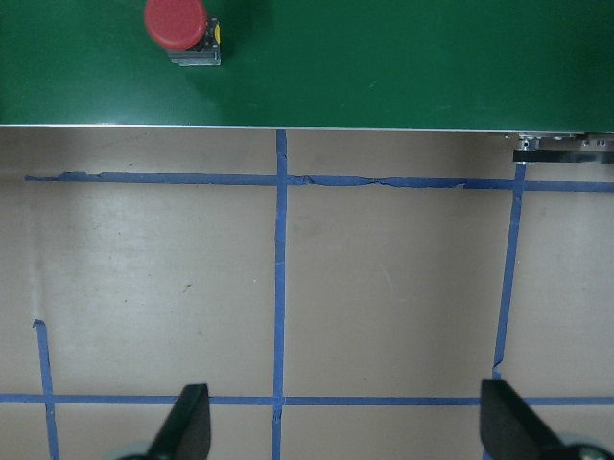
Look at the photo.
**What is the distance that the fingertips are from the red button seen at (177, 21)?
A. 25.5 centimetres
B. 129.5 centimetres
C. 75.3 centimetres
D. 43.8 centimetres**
A. 25.5 centimetres

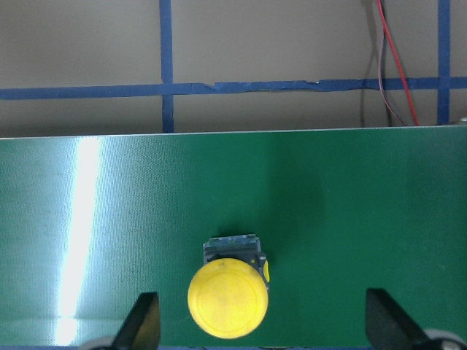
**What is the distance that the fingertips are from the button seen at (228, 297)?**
1.9 centimetres.

